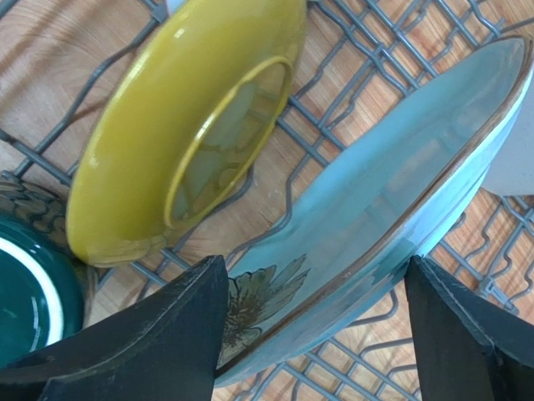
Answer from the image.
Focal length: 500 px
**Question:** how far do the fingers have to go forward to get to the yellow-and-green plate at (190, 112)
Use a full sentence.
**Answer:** Counting only the direction the gripper points, the yellow-and-green plate at (190, 112) is ahead of the jaw tips by 0.049 m.

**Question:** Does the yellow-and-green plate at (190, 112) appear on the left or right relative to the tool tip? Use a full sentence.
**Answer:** Relative to the gripper, the yellow-and-green plate at (190, 112) is on the left.

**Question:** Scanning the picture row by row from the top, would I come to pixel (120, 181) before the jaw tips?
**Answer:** Yes.

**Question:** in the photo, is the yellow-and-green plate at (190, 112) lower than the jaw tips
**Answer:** No.

